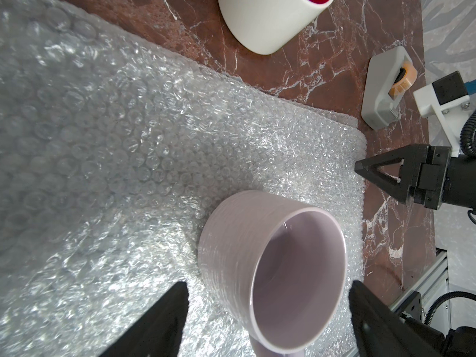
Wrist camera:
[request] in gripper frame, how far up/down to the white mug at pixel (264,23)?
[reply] up: 12 cm
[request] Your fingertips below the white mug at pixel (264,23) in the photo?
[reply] yes
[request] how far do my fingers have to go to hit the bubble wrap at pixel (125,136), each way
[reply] left: 11 cm, up: 4 cm and forward: 9 cm
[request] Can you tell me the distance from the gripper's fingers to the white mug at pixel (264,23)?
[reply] 20 cm
